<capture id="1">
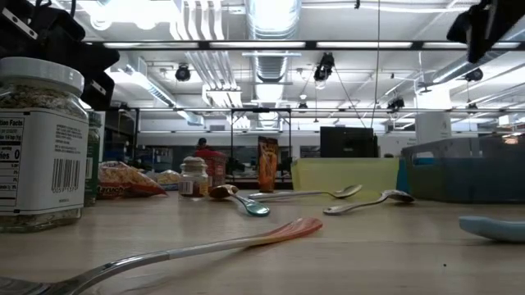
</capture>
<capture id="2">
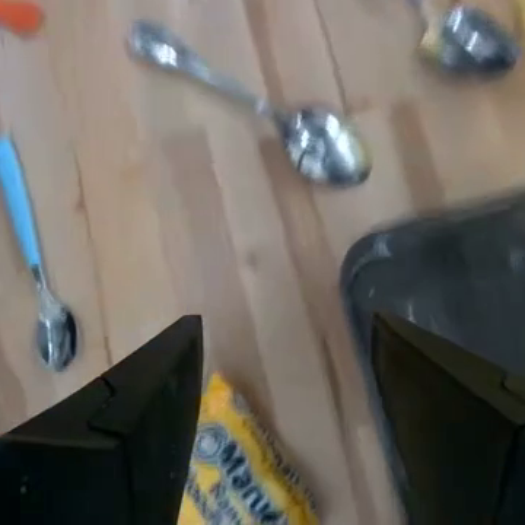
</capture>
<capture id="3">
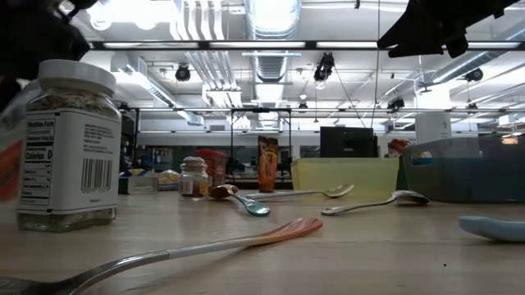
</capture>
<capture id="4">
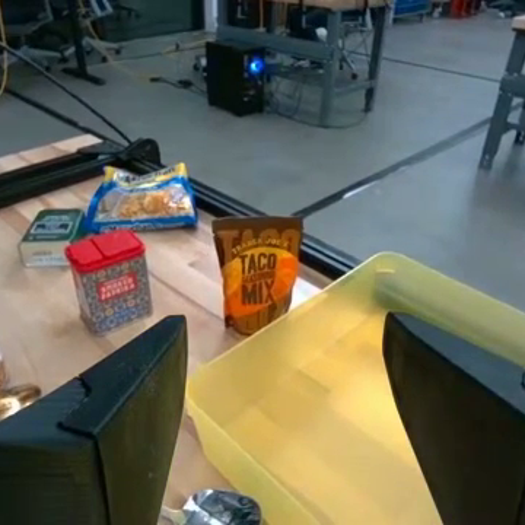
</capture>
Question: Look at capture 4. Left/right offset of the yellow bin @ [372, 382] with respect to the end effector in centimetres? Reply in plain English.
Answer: My estimate is 9.4 centimetres right.

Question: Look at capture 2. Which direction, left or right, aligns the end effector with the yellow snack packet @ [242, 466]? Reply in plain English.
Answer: Looks like left.

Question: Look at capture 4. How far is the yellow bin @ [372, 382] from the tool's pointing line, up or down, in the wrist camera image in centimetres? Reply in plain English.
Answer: Just 18.9 centimetres down.

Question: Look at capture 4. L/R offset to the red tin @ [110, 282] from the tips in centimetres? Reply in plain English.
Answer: Around 13.9 centimetres left.

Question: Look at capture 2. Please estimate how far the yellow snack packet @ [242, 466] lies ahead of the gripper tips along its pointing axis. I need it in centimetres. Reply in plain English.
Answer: The yellow snack packet @ [242, 466] is 10.4 centimetres ahead.

